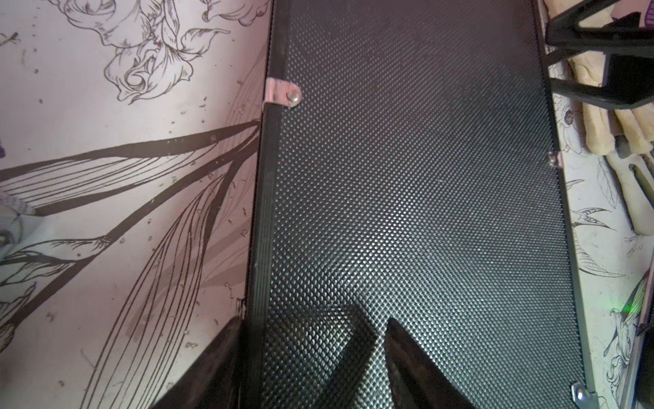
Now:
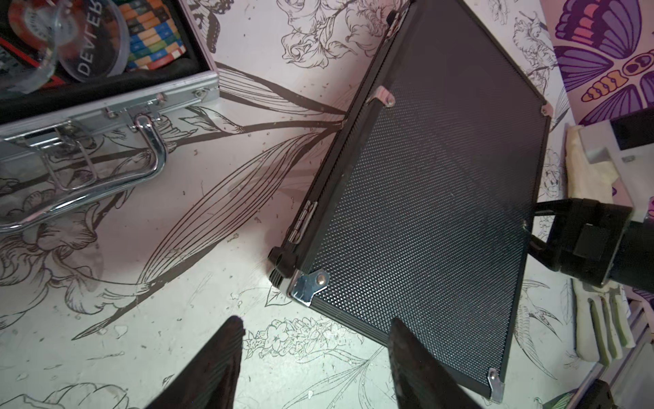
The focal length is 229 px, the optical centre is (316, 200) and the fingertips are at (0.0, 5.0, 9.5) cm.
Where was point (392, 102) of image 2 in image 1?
[296, 93]
